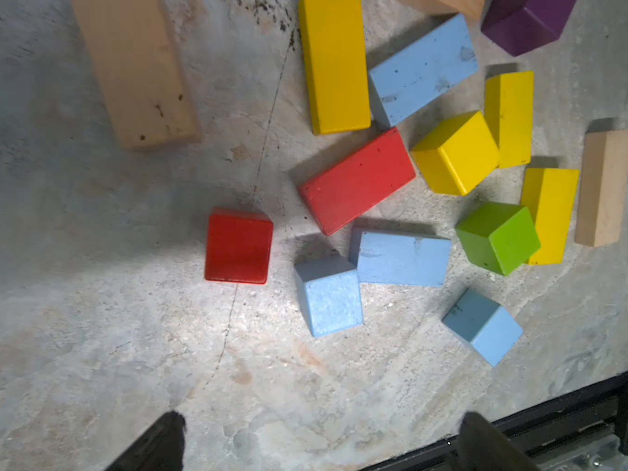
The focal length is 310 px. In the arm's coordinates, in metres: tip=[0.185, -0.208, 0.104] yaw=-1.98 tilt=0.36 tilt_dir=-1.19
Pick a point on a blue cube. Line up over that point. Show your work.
Blue cube: pixel (329, 296)
Where the gripper would land: (278, 302)
Gap right in the picture ≈ 0.023 m
Gap up in the picture ≈ 0.013 m
Picture right, in the arm's axes = (cos(yaw), sin(yaw)) = (cos(-1.98), sin(-1.98)) = (-0.398, -0.917)
Picture up, in the arm's axes = (-sin(yaw), cos(yaw)) = (0.917, -0.398)
Move = gap right · picture right + gap up · picture up = 0.023 · (-0.398, -0.917) + 0.013 · (0.917, -0.398) = (0.003, -0.026) m
New position = tip + move = (0.185, -0.208) + (0.003, -0.026) = (0.188, -0.234) m
Distance to move = √(0.003² + (-0.026)²) = 0.026 m
Lined up already (within 0.02 m)? 0.026 ≥ 0.02, so no
